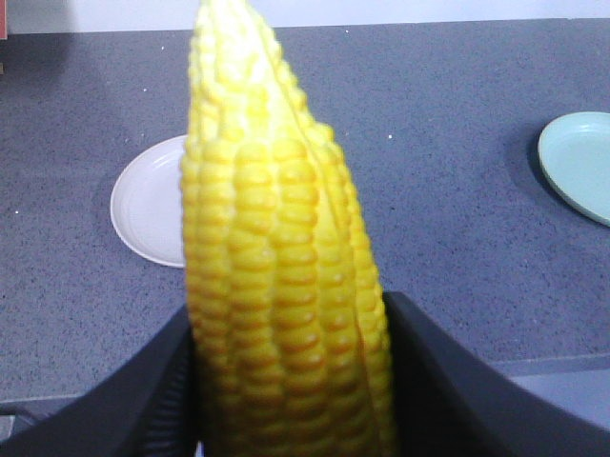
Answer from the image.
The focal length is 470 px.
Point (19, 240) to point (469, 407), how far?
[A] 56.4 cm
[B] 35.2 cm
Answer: [A]
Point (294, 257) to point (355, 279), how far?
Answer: 1.6 cm
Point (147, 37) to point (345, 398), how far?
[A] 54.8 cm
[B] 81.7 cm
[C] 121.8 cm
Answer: [B]
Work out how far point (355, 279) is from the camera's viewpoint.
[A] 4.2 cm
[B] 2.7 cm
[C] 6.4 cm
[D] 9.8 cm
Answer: [D]
